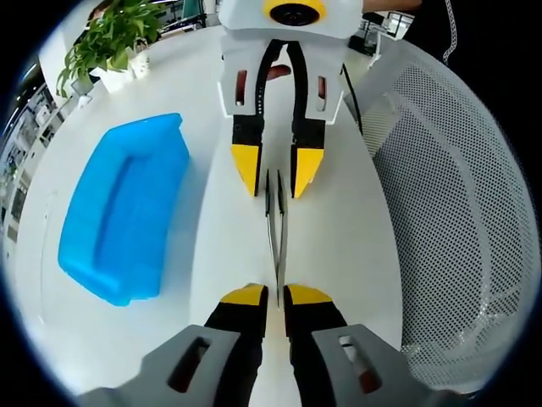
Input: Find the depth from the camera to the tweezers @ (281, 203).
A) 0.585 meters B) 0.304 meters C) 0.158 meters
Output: C
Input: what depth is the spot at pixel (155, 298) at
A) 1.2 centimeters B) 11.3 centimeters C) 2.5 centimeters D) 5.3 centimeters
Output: B
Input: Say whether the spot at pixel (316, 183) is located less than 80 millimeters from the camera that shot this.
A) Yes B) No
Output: B
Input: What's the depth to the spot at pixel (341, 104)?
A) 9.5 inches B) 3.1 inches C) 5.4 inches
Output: A
